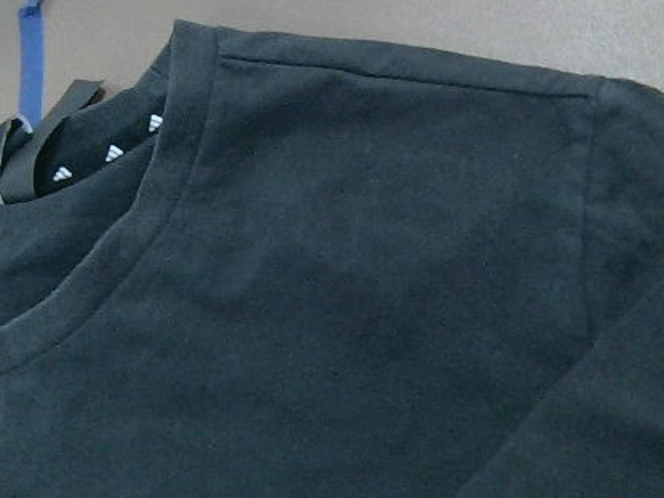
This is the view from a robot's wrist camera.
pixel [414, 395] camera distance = 0.214 metres
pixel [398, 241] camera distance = 0.229 metres
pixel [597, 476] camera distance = 0.194 metres
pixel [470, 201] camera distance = 0.228 metres
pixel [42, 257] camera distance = 0.250 metres
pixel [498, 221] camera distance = 0.224 metres
